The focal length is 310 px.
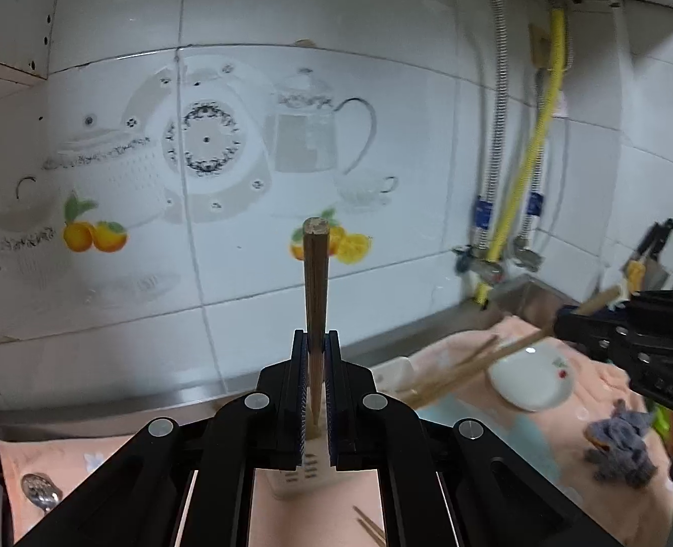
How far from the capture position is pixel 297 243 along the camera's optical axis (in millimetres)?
321

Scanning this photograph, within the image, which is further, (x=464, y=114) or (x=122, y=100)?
(x=464, y=114)

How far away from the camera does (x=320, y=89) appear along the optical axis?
260mm

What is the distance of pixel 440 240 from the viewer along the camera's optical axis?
42.9 centimetres

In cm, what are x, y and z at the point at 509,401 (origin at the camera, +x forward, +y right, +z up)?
(42.8, 28.9, -21.3)

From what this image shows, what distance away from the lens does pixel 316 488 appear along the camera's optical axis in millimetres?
320

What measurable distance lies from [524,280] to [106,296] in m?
0.73

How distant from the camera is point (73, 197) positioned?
0.19 meters

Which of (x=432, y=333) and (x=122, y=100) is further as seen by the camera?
(x=432, y=333)

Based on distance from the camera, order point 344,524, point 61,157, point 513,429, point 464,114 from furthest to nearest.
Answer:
1. point 513,429
2. point 464,114
3. point 344,524
4. point 61,157

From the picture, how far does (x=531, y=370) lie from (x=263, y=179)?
0.57m

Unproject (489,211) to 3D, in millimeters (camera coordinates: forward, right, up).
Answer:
(400, 220, 85)

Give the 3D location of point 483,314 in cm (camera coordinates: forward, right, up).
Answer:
(53.8, 27.7, -7.8)

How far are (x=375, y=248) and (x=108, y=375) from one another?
0.35 m

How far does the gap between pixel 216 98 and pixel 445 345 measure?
0.48 metres

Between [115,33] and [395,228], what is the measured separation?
0.37 m

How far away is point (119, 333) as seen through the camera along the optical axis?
0.861 feet

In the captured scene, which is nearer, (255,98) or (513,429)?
(255,98)

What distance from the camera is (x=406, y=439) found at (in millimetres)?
66

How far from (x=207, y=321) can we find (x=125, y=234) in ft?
0.42

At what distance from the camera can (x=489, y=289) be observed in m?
0.56

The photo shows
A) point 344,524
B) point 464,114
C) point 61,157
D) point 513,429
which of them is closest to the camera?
point 61,157

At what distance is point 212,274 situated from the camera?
0.29 m
